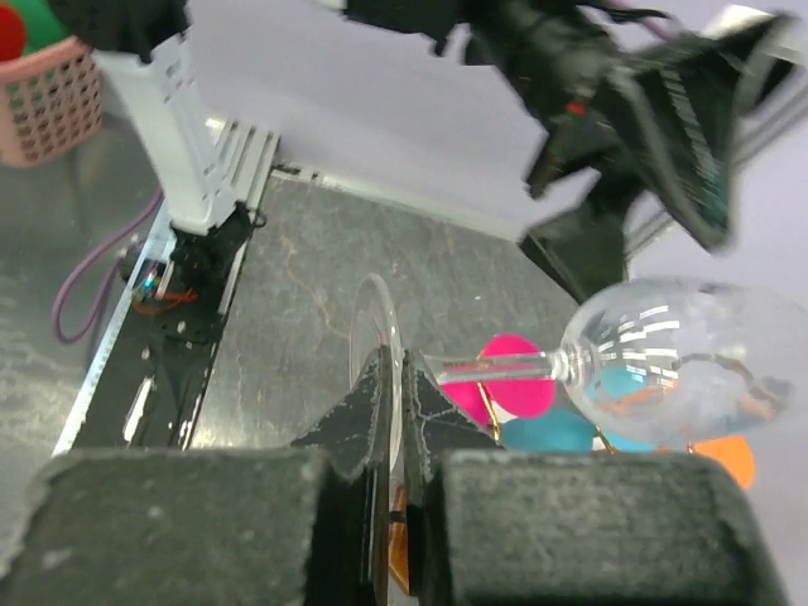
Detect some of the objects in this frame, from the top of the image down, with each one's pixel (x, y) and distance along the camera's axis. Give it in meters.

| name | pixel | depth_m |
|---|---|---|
| pink plastic basket | [51, 100] | 0.614 |
| pink disc | [519, 398] | 0.414 |
| teal disc | [558, 429] | 0.508 |
| orange disc | [732, 452] | 0.491 |

